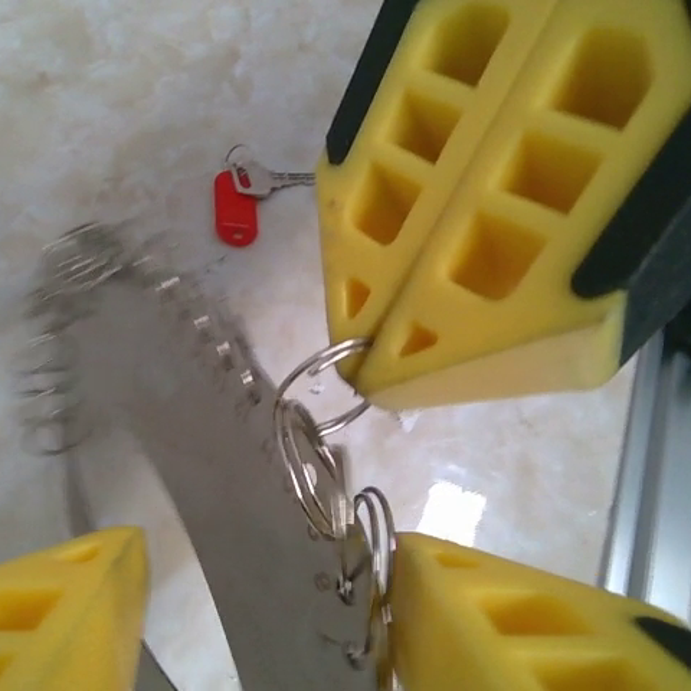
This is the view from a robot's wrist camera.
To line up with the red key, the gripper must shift left.
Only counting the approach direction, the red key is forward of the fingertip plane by twenty-two centimetres.
